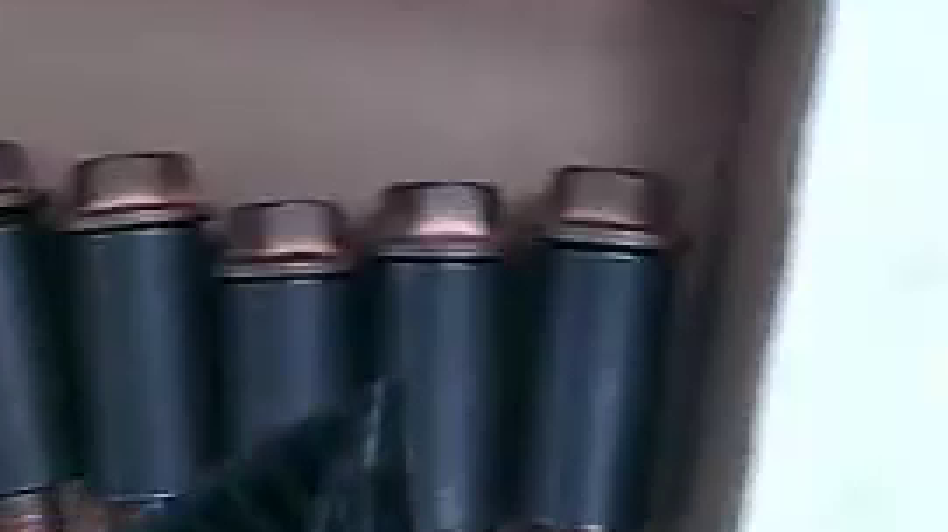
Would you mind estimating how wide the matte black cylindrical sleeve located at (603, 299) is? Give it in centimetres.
1.5 centimetres
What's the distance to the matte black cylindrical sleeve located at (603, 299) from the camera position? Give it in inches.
7.5 inches
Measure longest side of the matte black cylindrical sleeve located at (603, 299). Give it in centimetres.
3.4 centimetres
